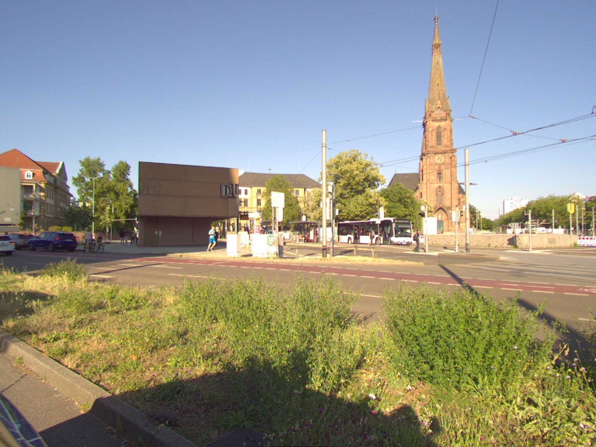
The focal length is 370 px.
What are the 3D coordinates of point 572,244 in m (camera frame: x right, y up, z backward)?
(28.19, -2.04, -38.12)

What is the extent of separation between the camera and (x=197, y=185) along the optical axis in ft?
115

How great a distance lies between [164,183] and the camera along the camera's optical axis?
111 ft

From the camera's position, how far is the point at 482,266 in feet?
55.4

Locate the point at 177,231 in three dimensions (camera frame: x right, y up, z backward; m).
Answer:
(-12.19, -0.76, -37.67)

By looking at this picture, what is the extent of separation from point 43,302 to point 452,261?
18913mm

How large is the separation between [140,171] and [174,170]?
2.96m

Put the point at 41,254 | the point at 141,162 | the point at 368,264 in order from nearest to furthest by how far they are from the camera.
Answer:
the point at 368,264, the point at 41,254, the point at 141,162

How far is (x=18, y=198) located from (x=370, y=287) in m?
10.7

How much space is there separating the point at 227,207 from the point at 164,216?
5.86 meters

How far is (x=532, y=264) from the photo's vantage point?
59.1 feet

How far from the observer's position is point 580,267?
16.7 meters

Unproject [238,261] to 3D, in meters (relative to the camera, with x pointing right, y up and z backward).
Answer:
(-3.08, -1.90, -19.22)

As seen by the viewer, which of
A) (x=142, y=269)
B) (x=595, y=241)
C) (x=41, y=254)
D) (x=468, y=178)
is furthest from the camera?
(x=595, y=241)

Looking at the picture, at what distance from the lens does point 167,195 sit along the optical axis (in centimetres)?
3402

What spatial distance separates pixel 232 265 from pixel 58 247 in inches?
769

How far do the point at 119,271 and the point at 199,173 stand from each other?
21165mm

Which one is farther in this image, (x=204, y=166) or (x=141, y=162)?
(x=204, y=166)

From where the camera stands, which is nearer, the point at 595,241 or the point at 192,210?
the point at 192,210

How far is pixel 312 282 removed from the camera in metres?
11.2

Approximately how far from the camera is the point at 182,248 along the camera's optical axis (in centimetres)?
3640

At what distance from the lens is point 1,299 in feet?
24.4

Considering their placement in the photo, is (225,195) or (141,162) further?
(225,195)
